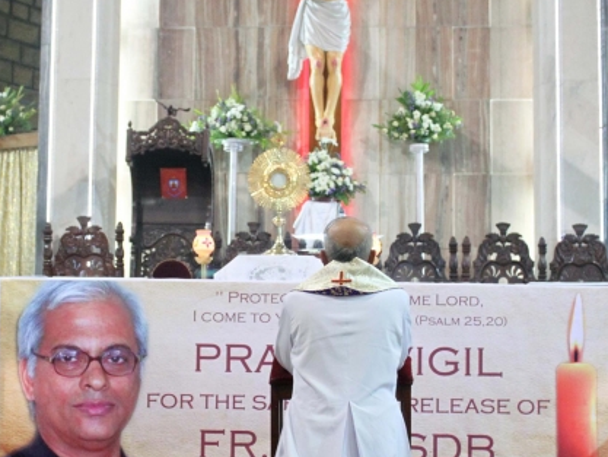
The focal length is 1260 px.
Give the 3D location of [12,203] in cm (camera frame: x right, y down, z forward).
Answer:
(-239, -20, 1035)

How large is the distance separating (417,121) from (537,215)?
3.90ft

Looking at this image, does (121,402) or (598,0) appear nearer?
(121,402)

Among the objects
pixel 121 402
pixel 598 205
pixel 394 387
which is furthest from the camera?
pixel 598 205

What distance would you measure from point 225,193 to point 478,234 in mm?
2086

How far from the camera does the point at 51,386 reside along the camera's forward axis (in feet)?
18.5

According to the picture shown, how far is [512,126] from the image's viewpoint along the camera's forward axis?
407 inches

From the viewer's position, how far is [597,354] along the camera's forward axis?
563 centimetres

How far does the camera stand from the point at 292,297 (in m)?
4.03

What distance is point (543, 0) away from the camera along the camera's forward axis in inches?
387

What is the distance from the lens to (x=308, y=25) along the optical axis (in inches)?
389

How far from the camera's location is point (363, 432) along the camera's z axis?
3.86 m

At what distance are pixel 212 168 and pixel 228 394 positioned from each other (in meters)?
4.09

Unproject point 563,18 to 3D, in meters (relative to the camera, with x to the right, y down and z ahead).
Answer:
(1.98, -1.60, 9.63)

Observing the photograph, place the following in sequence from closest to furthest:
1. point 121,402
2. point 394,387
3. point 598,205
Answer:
point 394,387 → point 121,402 → point 598,205

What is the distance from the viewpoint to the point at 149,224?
9567 millimetres

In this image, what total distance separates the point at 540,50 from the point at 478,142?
92cm

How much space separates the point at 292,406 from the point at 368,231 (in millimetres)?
631

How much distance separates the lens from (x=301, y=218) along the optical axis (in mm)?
8754

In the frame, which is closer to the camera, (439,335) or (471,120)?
(439,335)

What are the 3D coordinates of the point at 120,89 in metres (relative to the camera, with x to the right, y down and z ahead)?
(-1.51, -1.14, 10.41)

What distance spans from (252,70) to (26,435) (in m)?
5.36

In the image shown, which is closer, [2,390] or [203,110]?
[2,390]
